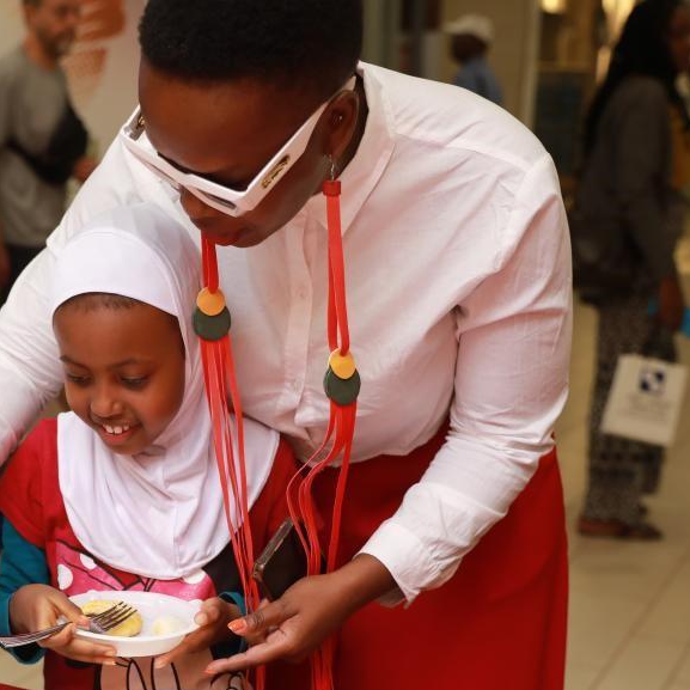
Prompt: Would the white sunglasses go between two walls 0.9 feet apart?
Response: yes

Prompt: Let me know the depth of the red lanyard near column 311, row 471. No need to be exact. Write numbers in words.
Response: six feet

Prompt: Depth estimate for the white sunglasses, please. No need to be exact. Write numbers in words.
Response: five feet

